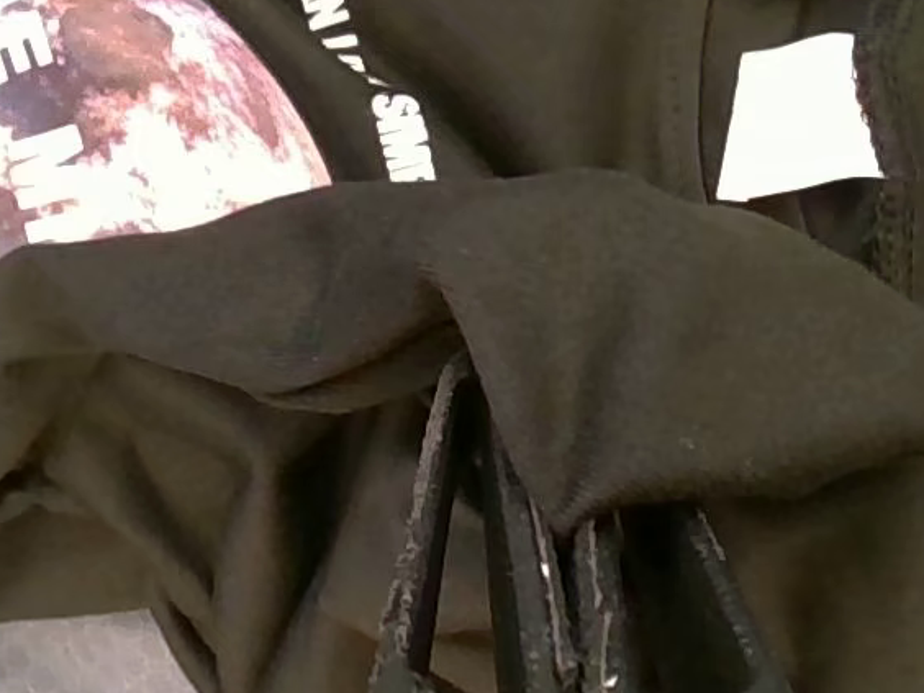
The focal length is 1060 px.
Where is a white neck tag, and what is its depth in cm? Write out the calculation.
Pixel: (795, 113)
Edge pixels: (776, 46), (800, 190)
Apparent size = sqrt((800 - 776)^2 + (190 - 46)^2) = 146 px
Physical size: about 2.5 cm
Depth = focal length * physical size / apparent size = 1060 * 2.5 / 146 = 18.2 cm
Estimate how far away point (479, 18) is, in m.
0.191
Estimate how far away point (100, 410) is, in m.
0.179
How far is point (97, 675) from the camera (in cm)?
24.1
